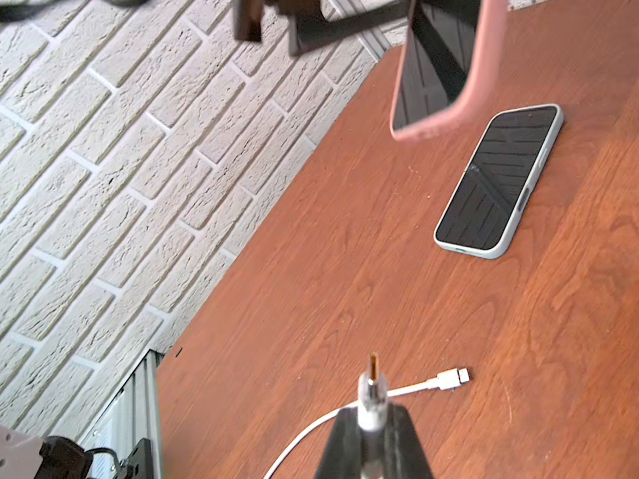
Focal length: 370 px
**Question:** What's the z-distance of the point at (x=38, y=212) from the camera? (Unit: centimetres) Answer in JSON.
**Answer:** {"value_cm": 64.1}

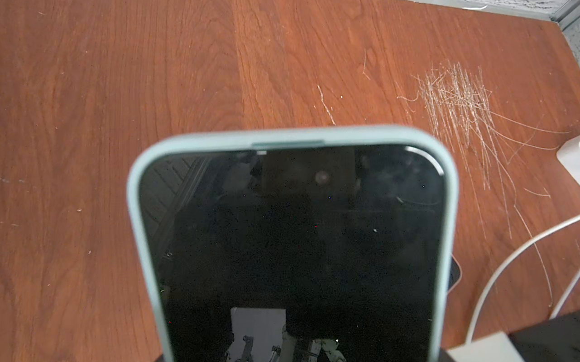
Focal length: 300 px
**Question:** What's the z-distance of the point at (x=195, y=147) from the camera? (Unit: centimetres) Answer in JSON.
**Answer:** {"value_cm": 7.1}

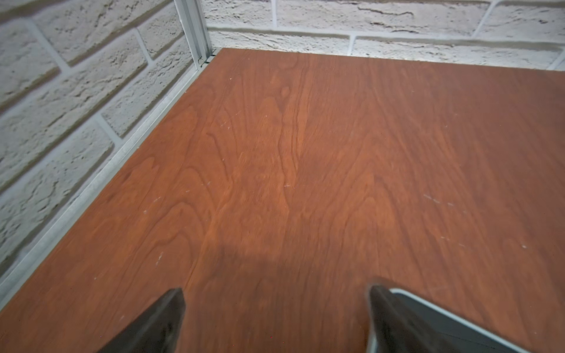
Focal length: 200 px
**Question:** What's the z-distance of the point at (x=45, y=218) from the camera? (Unit: centimetres) Answer in JSON.
**Answer:** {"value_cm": 20.5}

